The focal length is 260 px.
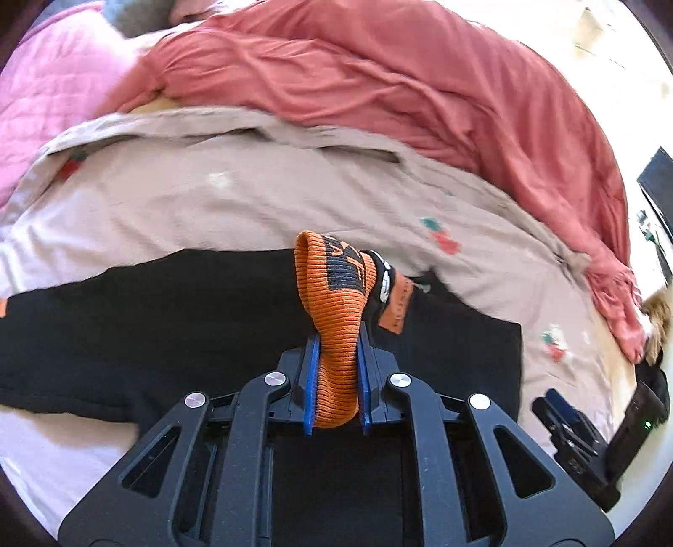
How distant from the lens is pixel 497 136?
15.95 inches

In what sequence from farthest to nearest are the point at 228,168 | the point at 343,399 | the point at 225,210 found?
the point at 228,168 → the point at 225,210 → the point at 343,399

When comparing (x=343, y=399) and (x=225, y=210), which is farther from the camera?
(x=225, y=210)

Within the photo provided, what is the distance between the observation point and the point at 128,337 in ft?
0.513

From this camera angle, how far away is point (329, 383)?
0.317ft

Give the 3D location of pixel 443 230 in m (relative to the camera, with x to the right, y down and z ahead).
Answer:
(0.162, -0.057, 0.363)

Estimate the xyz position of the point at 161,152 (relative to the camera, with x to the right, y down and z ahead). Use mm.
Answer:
(-236, -157, 267)

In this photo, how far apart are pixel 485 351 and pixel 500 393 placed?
5.4cm

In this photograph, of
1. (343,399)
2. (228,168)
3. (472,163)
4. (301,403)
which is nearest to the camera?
(301,403)

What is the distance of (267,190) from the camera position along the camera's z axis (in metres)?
0.294

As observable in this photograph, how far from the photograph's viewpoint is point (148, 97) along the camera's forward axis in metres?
0.343

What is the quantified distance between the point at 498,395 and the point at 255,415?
0.274 meters

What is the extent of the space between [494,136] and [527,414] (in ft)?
1.656

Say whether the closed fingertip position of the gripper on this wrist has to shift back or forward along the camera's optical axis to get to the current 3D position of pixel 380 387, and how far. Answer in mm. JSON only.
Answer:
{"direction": "back", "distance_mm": 55}

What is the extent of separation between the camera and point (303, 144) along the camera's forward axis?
0.366 m

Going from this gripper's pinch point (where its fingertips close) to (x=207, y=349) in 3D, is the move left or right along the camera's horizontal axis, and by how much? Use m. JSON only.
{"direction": "left", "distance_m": 0.100}

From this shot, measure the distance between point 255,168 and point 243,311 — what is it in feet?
0.650

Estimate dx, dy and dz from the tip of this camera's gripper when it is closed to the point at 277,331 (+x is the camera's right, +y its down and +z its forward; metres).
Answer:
(-0.048, 0.017, 0.077)

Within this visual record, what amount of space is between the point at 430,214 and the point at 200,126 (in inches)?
14.45

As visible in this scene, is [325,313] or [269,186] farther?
[269,186]

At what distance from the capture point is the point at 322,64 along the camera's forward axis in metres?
0.331

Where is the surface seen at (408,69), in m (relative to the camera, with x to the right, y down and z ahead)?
(0.130, -0.357, 0.351)

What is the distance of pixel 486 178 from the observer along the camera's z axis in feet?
1.624

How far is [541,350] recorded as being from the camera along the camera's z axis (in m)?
0.303

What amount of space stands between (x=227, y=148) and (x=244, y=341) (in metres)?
0.264

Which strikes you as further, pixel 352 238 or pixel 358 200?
pixel 358 200

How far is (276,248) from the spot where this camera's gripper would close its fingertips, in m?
0.152
